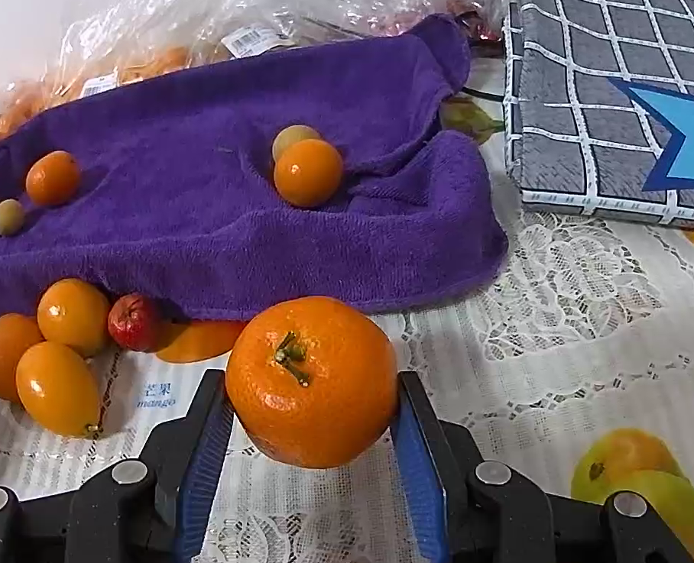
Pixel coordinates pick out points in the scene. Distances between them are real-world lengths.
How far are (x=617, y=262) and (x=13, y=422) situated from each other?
0.875 feet

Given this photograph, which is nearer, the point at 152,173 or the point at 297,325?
the point at 297,325

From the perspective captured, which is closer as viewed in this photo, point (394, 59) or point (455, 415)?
point (455, 415)

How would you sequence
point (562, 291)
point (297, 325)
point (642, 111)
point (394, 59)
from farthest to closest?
point (394, 59) → point (642, 111) → point (562, 291) → point (297, 325)

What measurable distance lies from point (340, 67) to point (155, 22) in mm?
219

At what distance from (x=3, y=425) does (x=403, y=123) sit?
26.1 cm

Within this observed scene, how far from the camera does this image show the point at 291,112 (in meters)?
0.30

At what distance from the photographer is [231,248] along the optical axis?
0.524ft

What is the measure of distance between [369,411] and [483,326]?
7.9 cm

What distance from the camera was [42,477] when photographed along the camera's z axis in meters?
0.14

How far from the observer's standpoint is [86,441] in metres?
0.15

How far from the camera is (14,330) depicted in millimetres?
163

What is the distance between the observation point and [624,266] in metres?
0.17

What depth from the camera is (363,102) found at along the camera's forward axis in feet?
0.94

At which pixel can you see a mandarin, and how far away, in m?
[312, 382], 0.100 m

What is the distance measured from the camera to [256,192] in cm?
23.0

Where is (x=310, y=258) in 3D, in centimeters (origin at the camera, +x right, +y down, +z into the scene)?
(-1.2, -0.8, 16.2)

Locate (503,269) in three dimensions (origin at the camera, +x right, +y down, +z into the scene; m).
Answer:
(0.064, -0.005, 0.184)
